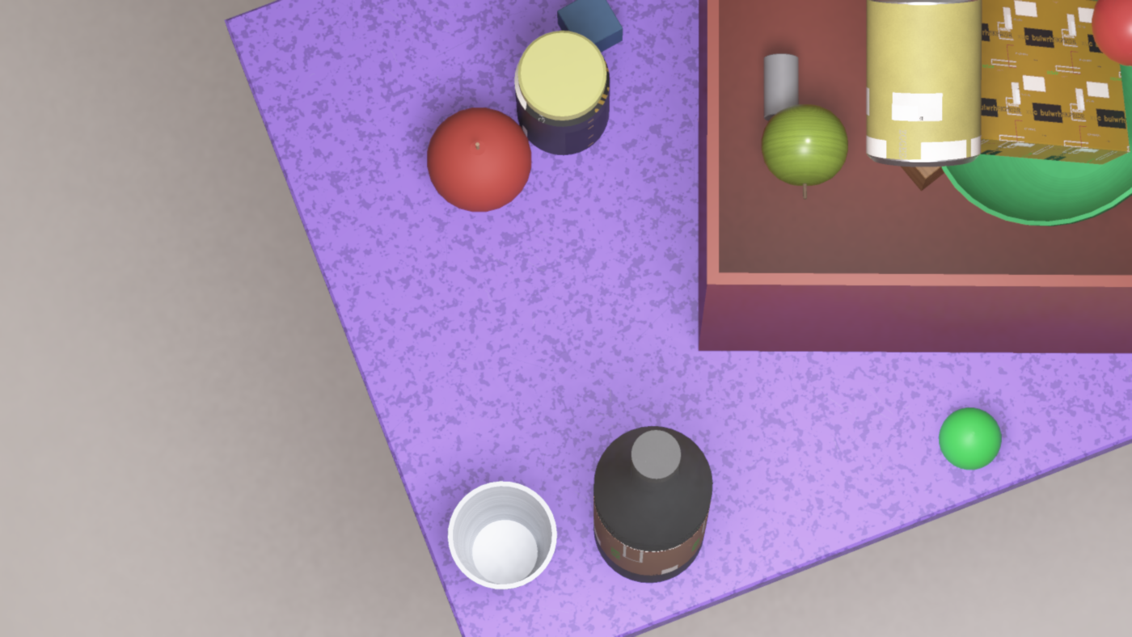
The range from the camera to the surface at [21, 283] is 341 centimeters.
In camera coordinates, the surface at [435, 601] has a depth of 336 centimeters.
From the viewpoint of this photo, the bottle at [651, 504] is 247 centimeters away.
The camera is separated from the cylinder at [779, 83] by 274 centimeters.
